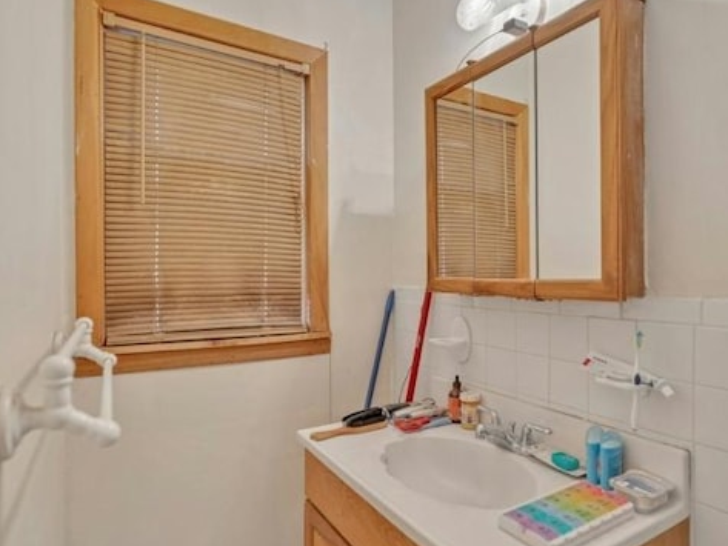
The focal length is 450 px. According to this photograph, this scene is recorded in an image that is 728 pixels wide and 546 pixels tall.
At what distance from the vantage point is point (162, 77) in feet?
4.91

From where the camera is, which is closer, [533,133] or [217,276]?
[533,133]

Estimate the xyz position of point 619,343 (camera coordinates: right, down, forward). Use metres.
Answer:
(0.59, 0.16, 0.99)

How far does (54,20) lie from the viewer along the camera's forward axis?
1230mm

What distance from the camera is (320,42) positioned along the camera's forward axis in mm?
1729

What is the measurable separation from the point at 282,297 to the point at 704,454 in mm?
1297

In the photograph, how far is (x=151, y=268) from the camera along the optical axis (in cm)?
146

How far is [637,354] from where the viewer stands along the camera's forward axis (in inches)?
37.4

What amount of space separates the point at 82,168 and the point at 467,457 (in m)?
1.37

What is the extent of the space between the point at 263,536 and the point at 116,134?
1.40 m

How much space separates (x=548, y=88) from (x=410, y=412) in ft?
3.39

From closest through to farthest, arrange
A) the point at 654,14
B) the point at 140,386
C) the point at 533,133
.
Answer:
the point at 654,14
the point at 533,133
the point at 140,386

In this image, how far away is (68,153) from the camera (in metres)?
1.36

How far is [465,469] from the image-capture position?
4.10 ft

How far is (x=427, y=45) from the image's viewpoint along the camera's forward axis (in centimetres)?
167

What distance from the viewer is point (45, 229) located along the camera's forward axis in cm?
107

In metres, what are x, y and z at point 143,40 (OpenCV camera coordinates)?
(-0.66, -0.70, 1.47)

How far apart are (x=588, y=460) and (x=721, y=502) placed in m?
0.25

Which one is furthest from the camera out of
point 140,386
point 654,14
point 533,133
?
point 140,386

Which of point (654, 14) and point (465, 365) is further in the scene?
point (465, 365)

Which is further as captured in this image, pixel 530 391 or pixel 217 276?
pixel 217 276

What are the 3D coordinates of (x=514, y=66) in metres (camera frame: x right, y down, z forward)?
(0.42, -0.57, 1.23)

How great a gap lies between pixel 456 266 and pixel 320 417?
2.52 feet
